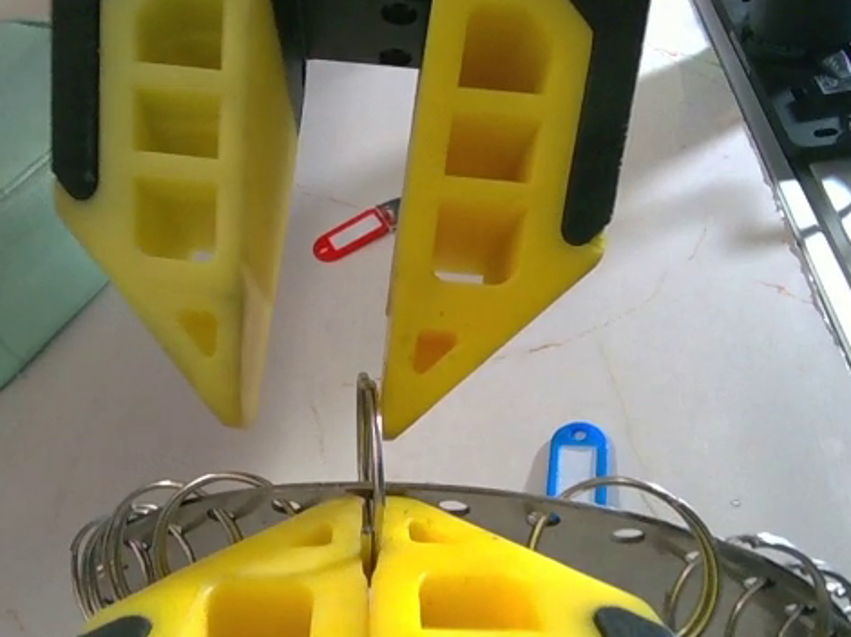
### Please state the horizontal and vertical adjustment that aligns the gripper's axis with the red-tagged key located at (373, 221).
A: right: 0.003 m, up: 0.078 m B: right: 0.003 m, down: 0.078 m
B

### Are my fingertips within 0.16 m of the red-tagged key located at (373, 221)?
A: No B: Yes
A

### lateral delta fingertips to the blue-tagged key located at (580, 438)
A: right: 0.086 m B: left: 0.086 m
A

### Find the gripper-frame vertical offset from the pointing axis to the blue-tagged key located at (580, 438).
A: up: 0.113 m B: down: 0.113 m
B

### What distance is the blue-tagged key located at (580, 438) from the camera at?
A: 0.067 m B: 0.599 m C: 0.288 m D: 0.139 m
C

